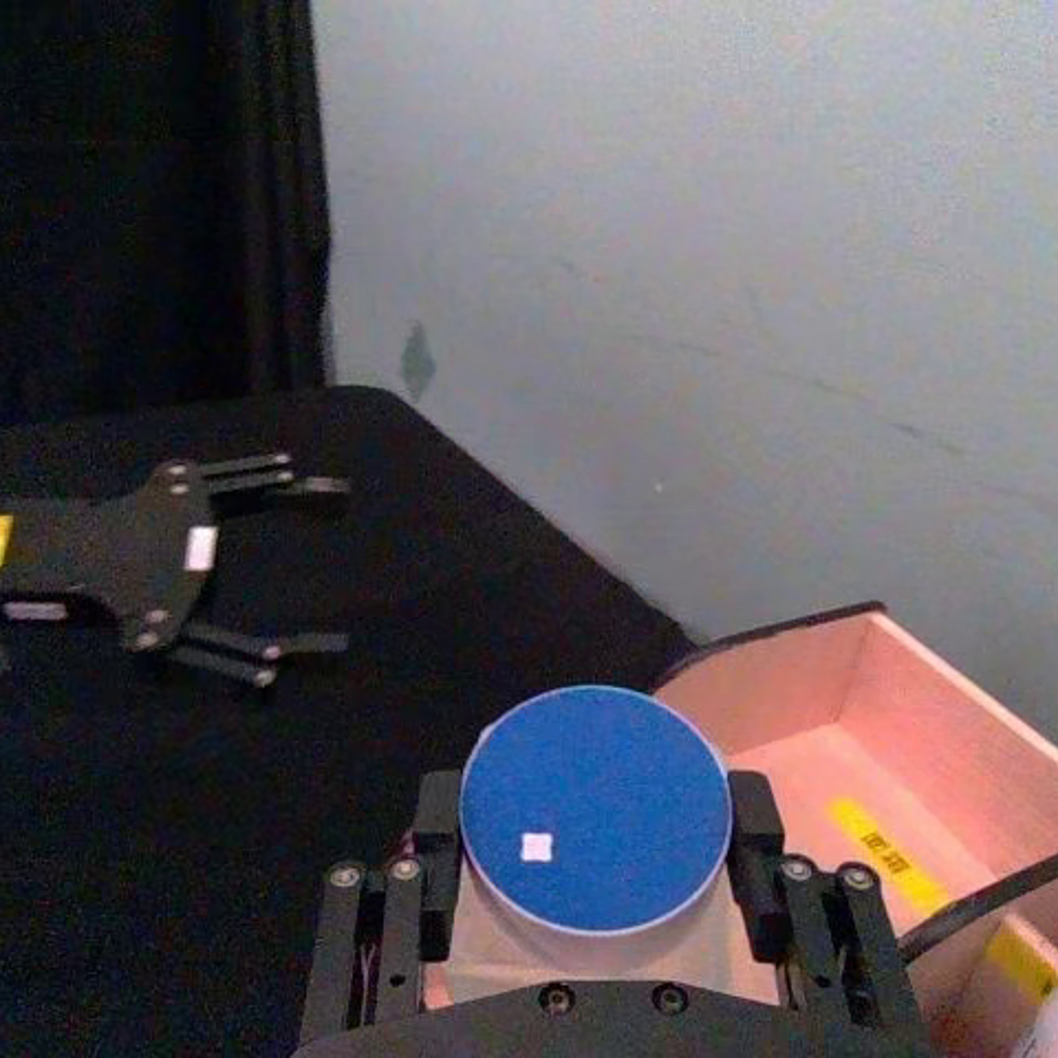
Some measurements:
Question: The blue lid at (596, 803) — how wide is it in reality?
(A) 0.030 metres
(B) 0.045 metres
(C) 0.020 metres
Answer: B

